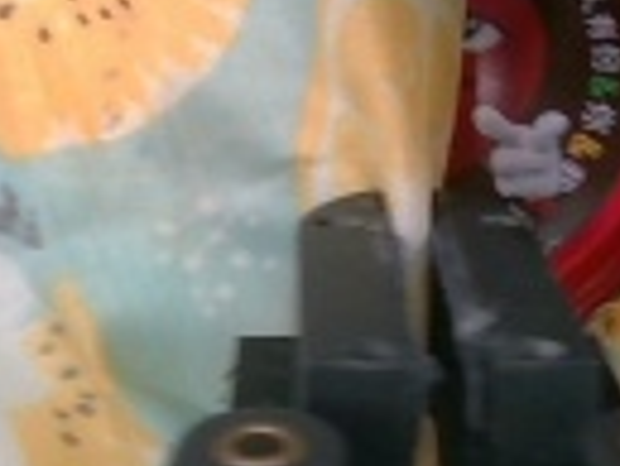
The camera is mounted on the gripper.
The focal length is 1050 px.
Estimate depth: the round red tin at pixel (x=555, y=108). (Unit: centimeters)
About 10.6 centimetres from the camera.

Can you tell if pixel (x=502, y=122) is closer to the camera than pixel (x=545, y=444)?
No.

Please give distance of pixel (x=564, y=112) from the round red tin at pixel (x=555, y=108). (Unit: centimeters)
0.8 centimetres or so.

checking depth order, pixel (x=564, y=112) or pixel (x=449, y=257) nearer the camera?
pixel (x=449, y=257)

Has pixel (x=93, y=208) got more than 17 centimetres of space between it and the camera?
No.

How far off is pixel (x=507, y=7) from whoever took this picture in centimeters?
Depth: 12.1 centimetres.

How far are pixel (x=545, y=444) and pixel (x=502, y=122) from each other in centimeters?
Straight line: 3.5 centimetres.

In this picture, how far from the camera is pixel (x=213, y=64) in centimeters?
About 10.0 centimetres.

